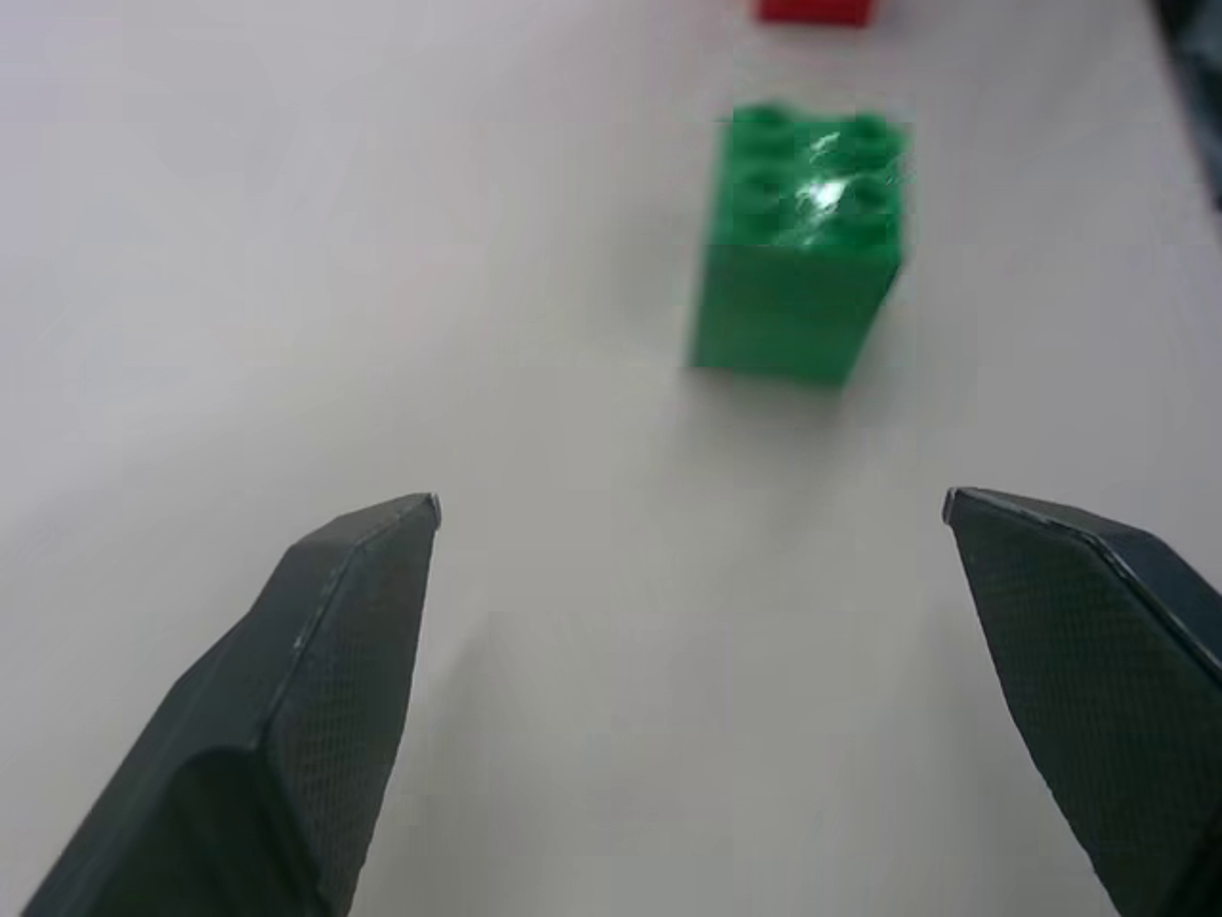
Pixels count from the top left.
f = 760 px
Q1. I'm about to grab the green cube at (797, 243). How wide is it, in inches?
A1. 1.2 inches

